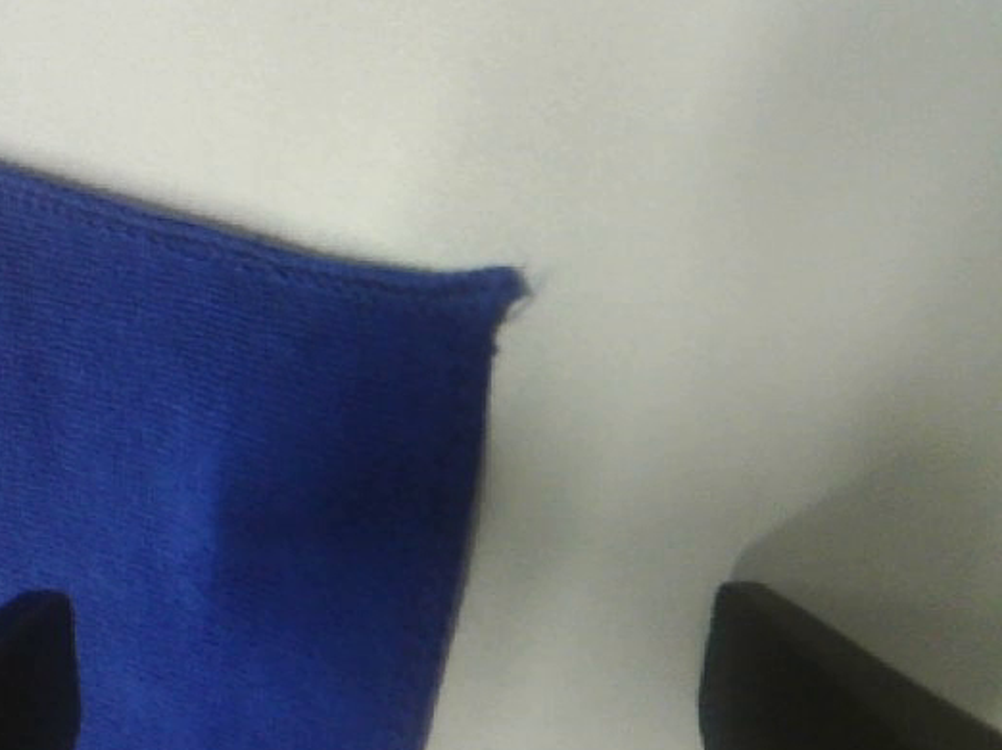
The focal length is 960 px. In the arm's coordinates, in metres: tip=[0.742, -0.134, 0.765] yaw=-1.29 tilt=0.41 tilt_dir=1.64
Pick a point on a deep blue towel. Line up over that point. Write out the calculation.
Deep blue towel: at (206, 432)
Going straight down, the gripper lands at: (430, 603)
Offset right in the image ≈ -0.035 m
Offset up in the image ≈ 0.020 m
Image right, in the arm's axes = (cos(yaw), sin(yaw)) = (cos(-1.29), sin(-1.29)) = (0.277, -0.961)
Image up, in the arm's axes = (-sin(yaw), cos(yaw)) = (0.961, 0.277)
Move = offset right × image right + offset up × image up = -0.035 × (0.277, -0.961) + 0.020 × (0.961, 0.277) = (0.010, 0.039) m
New position = tip + move = (0.742, -0.134) + (0.010, 0.039) = (0.752, -0.095) m
Length of the move = √(0.010² + 0.039²) = 0.040 m
Already lined up (within 0.02 m)? 0.040 ≥ 0.02, so no
